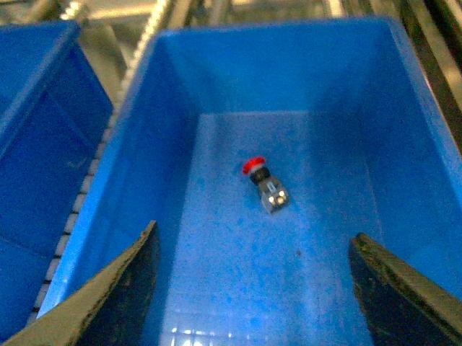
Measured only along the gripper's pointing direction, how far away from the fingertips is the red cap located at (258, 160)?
30.2cm or so.
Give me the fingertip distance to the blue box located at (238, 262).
approx 29.0cm
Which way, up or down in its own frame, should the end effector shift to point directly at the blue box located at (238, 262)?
It's down in the gripper's frame.
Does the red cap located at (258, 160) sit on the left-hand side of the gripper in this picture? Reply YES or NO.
NO
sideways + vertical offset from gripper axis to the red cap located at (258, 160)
Move the gripper 3.1cm to the right and 12.1cm down.
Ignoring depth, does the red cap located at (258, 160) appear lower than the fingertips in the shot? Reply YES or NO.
NO.
